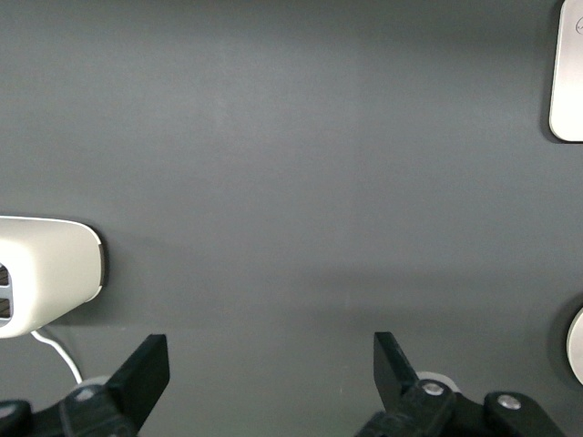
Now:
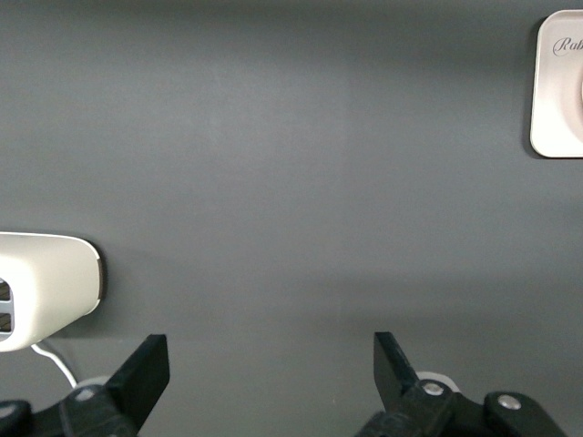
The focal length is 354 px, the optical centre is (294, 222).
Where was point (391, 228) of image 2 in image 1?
[402, 215]
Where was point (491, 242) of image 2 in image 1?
[505, 229]
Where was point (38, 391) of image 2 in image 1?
[39, 378]
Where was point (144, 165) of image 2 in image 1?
[146, 147]
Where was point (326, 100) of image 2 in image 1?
[337, 80]
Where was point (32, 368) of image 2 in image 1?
[33, 355]
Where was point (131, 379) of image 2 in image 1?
on the gripper
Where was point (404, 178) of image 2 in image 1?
[416, 163]
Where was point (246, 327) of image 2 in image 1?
[252, 315]
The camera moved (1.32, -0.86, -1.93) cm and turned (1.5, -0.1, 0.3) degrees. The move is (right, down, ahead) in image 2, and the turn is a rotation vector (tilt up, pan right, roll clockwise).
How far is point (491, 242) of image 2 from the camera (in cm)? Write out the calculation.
Same point in image 1: (505, 229)
Lens distortion: small
Corrected for the turn = (505, 229) rotated by (-1.5, 0.1, -0.3) degrees = (506, 237)
Shift in x = 506 - 491 = 15 px
Pixels from centre = 506 - 294 = 212 px
Depth = (focal length × move right - pixels from centre × move ahead) / shift = (354 × 1.32 - 212 × (-1.93)) / 15 = (467.28 - (-409.16)) / 15 = 876.44 / 15 = 58.4 cm
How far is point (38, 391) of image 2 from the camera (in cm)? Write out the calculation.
Same point in image 1: (39, 378)
Lens distortion: small
Corrected for the turn = (39, 378) rotated by (-1.5, 0.1, -0.3) degrees = (38, 390)
Shift in y = 390 - 391 = -1 px, too small to triangulate
Depth by eye ≈ 62.9 cm
